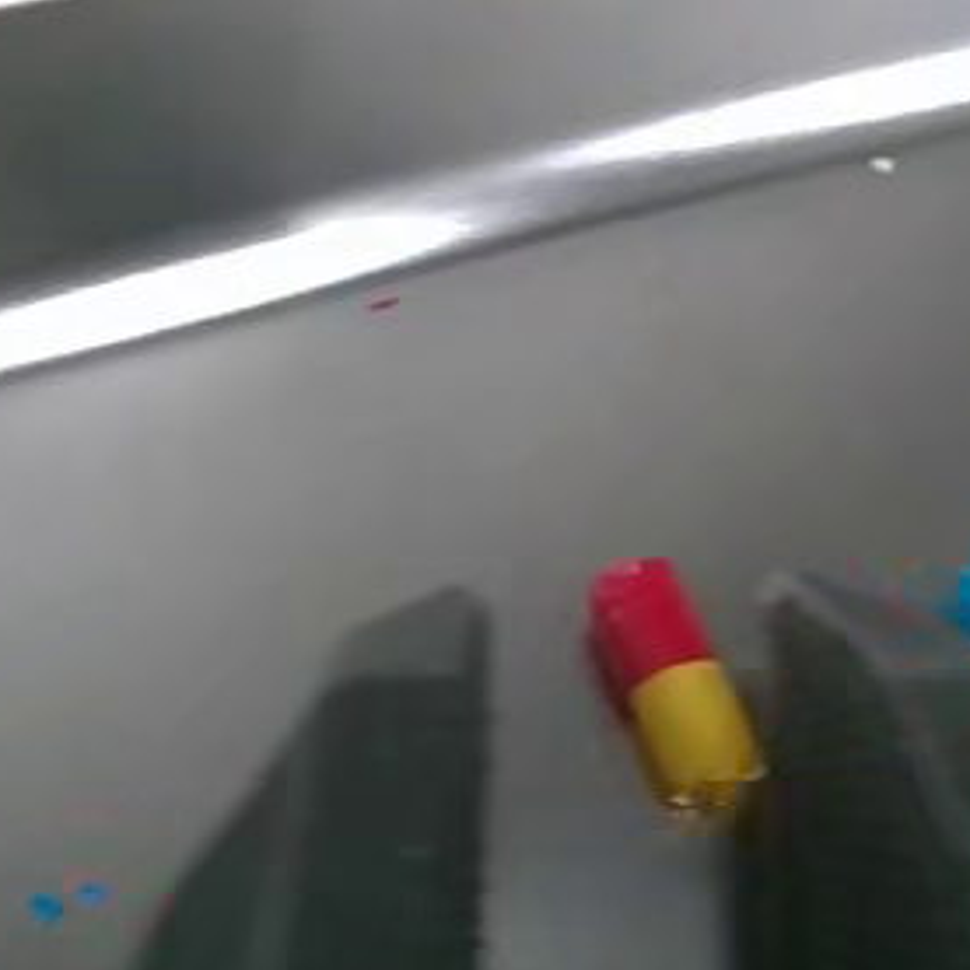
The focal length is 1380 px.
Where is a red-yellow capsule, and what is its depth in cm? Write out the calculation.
Location: (670, 684)
Edge pixels: (614, 565), (727, 810)
Span in pixels = sqrt((727 - 614)**2 + (810 - 565)**2) = 270 px
True span ~ 2.1 cm
Depth = focal length * true span / span in pixels = 1380 * 2.1 / 270 = 10.7 cm
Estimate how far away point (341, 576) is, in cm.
10.7
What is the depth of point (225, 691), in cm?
10.2
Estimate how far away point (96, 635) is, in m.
0.103
